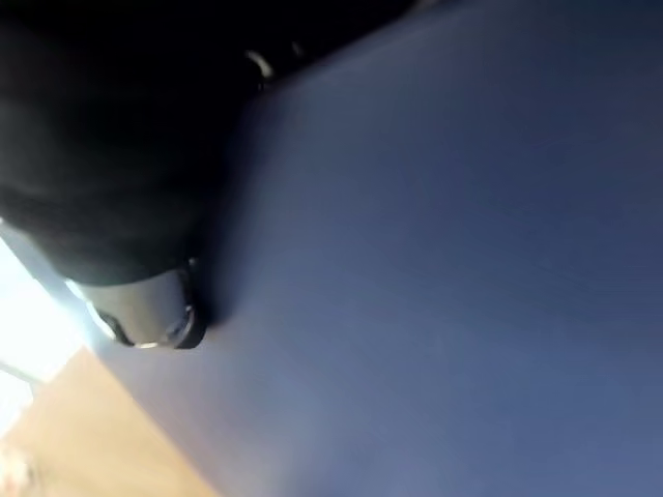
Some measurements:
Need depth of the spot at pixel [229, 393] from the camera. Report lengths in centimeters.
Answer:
10.9 centimeters
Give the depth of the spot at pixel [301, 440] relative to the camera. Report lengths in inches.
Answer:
4.0 inches
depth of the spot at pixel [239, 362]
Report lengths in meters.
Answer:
0.097 meters
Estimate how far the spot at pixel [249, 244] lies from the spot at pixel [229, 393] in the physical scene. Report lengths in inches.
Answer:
2.5 inches
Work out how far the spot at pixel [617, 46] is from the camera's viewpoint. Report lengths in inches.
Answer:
1.2 inches
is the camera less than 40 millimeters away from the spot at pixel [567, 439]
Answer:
no
